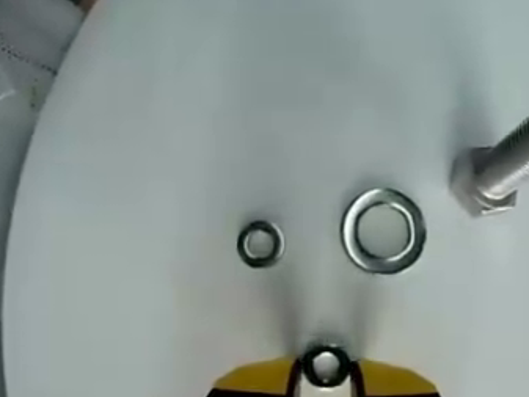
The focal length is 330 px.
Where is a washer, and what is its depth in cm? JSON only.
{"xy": [390, 198], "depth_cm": 13.4}
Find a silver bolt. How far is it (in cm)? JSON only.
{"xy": [488, 174], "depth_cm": 11.5}
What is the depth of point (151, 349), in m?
0.122
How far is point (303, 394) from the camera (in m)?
0.118
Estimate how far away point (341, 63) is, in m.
0.151
